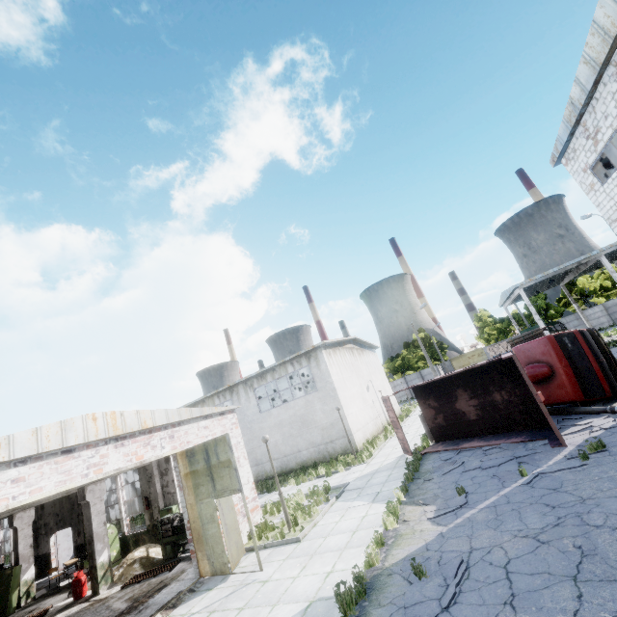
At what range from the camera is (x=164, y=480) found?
1548 centimetres

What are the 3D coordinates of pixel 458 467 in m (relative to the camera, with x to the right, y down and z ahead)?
(5.33, 5.63, 10.96)

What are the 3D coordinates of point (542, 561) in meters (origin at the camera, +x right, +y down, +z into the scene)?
(4.09, 4.43, 5.40)

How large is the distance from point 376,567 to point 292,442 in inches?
677

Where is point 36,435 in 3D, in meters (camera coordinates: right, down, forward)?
(-6.84, 3.18, 7.75)

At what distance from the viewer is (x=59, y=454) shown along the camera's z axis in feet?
26.8

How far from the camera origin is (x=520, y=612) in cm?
457

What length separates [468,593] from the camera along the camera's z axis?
5305mm

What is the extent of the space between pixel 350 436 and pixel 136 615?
14967 millimetres

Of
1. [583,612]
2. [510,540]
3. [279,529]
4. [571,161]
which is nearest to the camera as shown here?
[583,612]

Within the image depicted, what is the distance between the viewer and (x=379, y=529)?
8875 millimetres

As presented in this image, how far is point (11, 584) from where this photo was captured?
13.8 meters

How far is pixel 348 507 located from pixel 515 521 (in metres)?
6.23

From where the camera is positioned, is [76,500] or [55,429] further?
[76,500]

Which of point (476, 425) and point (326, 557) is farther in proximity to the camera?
point (476, 425)

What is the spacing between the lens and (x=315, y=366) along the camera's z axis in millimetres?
23484

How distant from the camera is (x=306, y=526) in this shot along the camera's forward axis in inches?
442

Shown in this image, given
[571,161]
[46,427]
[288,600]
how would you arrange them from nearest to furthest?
[288,600] < [46,427] < [571,161]

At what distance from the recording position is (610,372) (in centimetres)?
1280

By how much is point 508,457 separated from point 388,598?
711cm

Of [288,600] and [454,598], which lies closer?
[454,598]

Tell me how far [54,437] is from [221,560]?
6.08 meters

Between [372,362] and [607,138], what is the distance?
85.2 ft
